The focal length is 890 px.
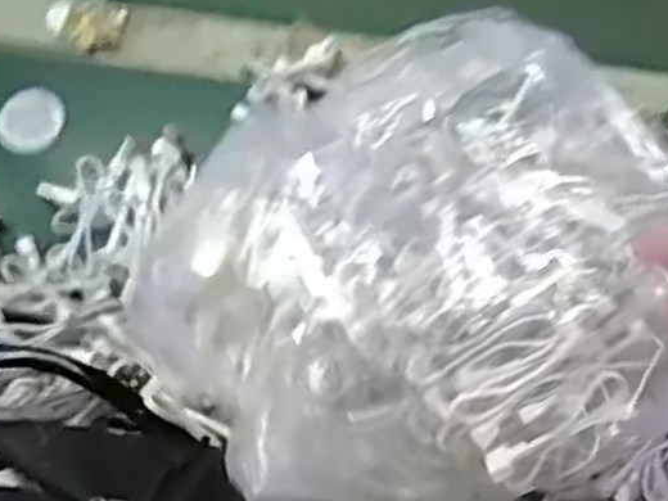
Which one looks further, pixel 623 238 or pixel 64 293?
pixel 64 293

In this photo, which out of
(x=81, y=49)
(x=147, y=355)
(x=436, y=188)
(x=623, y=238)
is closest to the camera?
(x=623, y=238)

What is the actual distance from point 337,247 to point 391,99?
0.078 metres

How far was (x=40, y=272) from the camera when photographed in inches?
19.16

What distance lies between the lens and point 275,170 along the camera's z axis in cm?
44.8

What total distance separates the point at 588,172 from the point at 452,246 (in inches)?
2.58

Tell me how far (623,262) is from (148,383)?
0.234 metres

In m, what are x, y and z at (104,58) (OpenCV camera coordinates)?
(-0.127, -0.108, 0.551)

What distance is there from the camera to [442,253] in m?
0.383

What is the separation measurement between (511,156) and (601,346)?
93 millimetres

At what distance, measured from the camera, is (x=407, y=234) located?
1.293 ft

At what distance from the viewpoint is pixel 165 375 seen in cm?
44.0

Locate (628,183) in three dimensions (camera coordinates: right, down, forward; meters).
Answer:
(0.117, -0.028, 0.347)

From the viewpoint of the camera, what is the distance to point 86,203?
1.594 feet

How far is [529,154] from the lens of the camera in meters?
0.380

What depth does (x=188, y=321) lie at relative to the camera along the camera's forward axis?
449 millimetres

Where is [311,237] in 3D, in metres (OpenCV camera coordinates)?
(-0.009, -0.006, 0.414)

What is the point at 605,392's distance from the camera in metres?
0.341

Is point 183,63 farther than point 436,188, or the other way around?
point 183,63

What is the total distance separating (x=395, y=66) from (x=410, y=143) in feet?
0.154

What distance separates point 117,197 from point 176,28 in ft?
0.427

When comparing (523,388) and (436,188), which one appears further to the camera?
(436,188)

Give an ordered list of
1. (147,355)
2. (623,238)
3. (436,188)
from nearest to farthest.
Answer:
(623,238), (436,188), (147,355)
